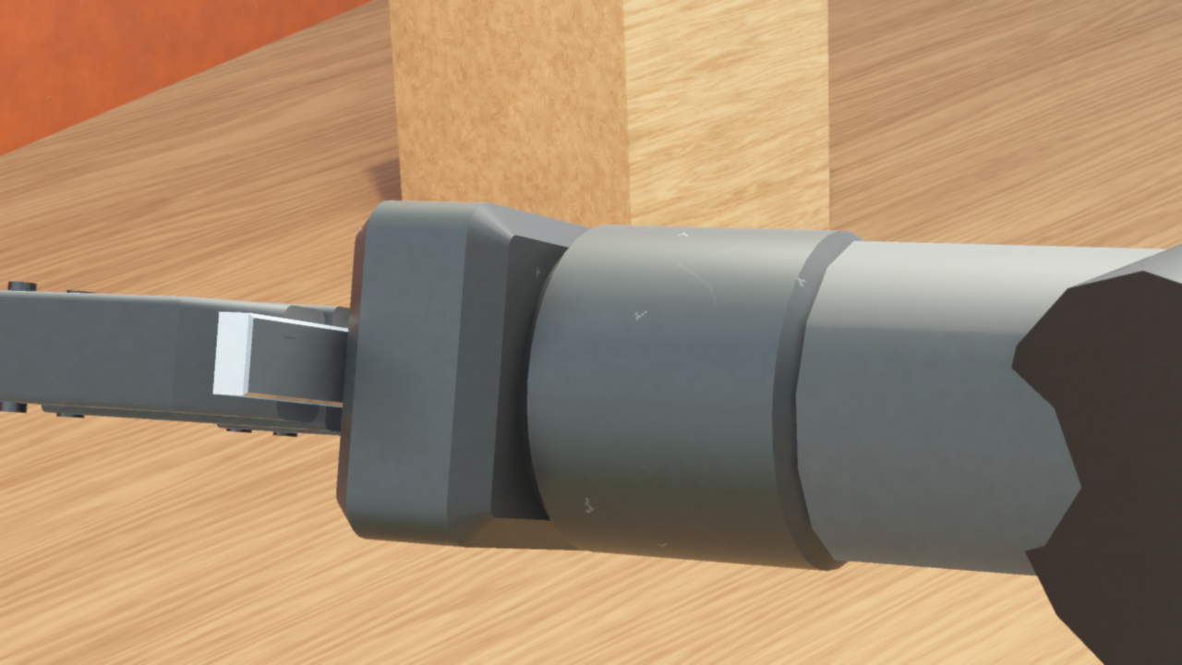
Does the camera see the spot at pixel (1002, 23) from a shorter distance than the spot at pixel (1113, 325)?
Nope

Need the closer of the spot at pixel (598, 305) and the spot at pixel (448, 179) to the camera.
The spot at pixel (598, 305)

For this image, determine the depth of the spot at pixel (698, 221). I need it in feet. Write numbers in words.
Eleven feet

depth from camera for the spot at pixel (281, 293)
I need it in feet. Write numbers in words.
Eleven feet

